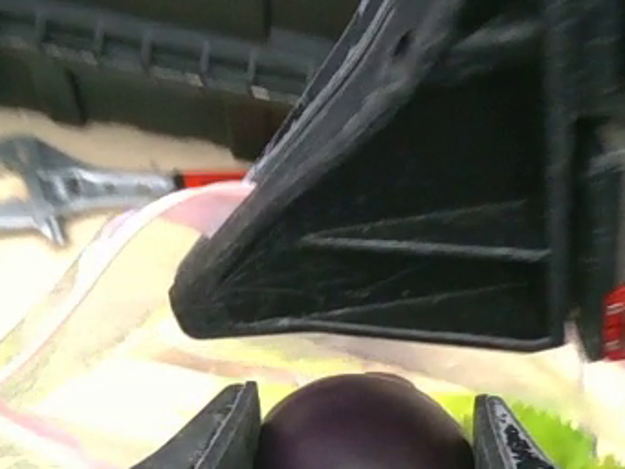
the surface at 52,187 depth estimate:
51 centimeters
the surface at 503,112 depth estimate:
13 centimeters
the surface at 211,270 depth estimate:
16 centimeters
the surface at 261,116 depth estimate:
47 centimeters
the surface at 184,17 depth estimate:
42 centimeters
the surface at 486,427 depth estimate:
12 centimeters
